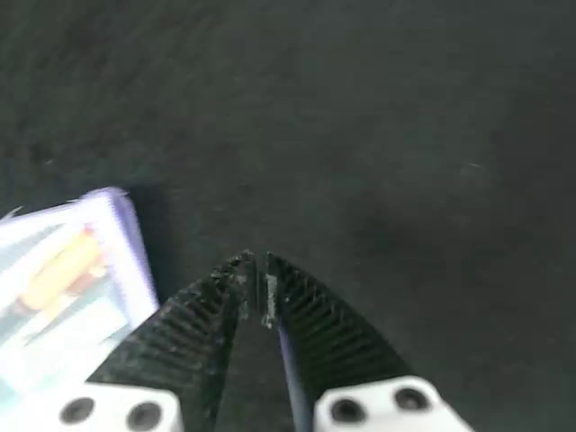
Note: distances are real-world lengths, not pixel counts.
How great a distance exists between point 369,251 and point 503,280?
0.073 metres

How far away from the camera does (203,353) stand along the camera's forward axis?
0.091m

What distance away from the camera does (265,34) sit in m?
0.177

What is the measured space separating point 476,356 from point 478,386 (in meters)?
0.019

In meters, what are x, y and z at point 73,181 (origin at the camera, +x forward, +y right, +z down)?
(0.186, -0.095, -0.014)

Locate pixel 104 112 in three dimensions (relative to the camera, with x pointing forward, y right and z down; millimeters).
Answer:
(180, -78, -44)

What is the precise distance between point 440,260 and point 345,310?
0.390 feet

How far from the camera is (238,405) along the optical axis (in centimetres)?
21.5

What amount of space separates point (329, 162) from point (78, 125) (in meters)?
0.113

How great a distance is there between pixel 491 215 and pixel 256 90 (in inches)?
5.13

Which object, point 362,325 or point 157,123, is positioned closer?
point 362,325

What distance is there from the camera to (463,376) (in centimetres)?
22.3

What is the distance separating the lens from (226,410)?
21.6 centimetres

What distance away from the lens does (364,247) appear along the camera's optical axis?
0.666ft

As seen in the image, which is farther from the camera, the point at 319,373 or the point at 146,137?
the point at 146,137

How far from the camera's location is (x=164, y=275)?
197mm

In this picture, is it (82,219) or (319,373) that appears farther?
(82,219)

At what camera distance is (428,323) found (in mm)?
214

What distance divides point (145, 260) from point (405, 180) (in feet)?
0.427

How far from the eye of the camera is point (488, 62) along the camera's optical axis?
0.188m

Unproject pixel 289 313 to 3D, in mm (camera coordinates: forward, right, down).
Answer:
(106, 2, 26)
